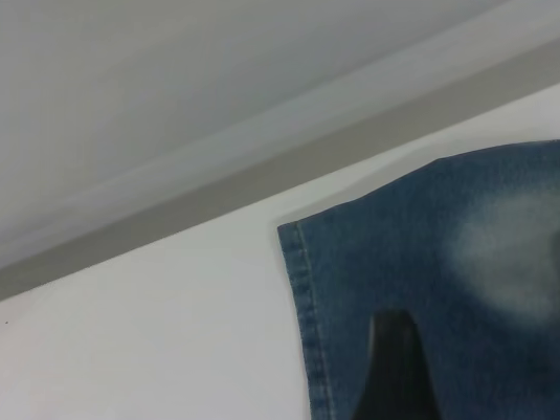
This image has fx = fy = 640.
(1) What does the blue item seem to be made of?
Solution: It seems to be made of denim.
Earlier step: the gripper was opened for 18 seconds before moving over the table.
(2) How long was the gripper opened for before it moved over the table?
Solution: 18 seconds
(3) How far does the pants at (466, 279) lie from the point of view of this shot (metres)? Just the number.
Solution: 0.442
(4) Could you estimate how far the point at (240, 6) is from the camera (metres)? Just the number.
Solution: 0.335
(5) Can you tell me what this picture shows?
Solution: A piece of dark blue denim with a stitched edge and a faded patch lies on a white surface, with a grey area behind it and a blurry dark shape at the bottom.
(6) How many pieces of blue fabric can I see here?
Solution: Just one.
